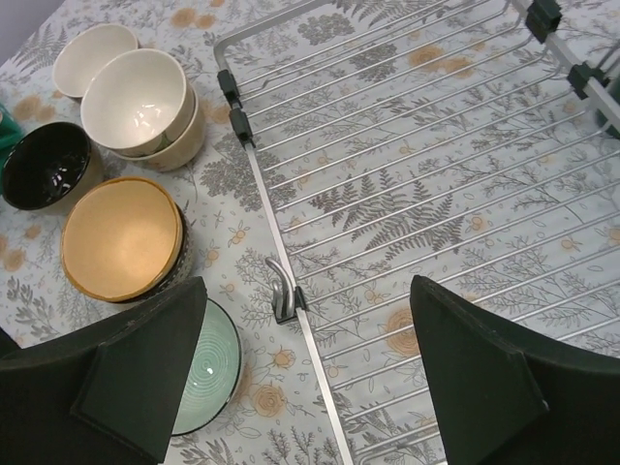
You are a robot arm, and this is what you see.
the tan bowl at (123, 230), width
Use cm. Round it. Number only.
11
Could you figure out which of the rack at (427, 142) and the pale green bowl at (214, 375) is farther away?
rack
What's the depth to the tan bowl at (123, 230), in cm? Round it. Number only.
38
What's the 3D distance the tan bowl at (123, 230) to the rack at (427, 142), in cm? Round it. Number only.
33
